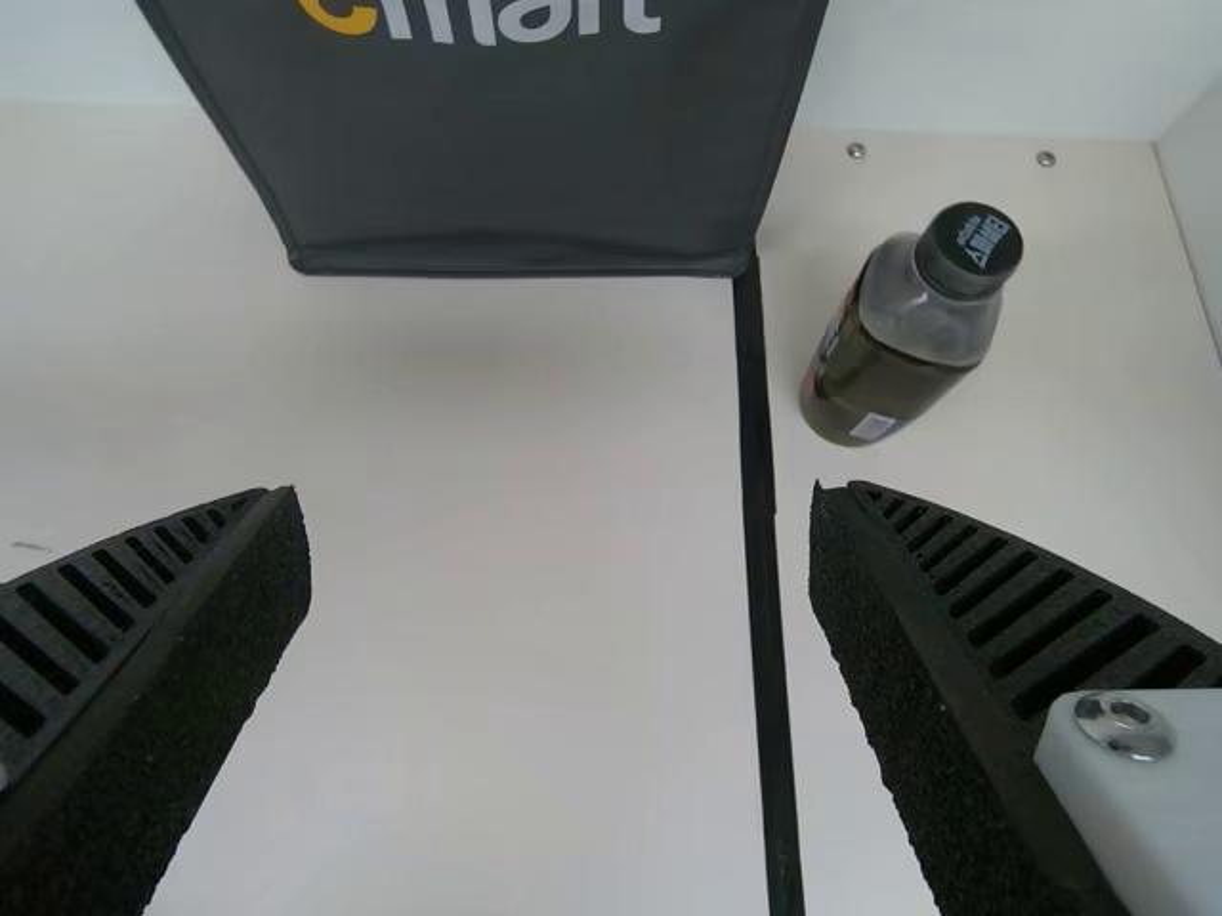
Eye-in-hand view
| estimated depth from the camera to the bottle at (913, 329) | 33.5cm |
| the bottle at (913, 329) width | 6.8cm |
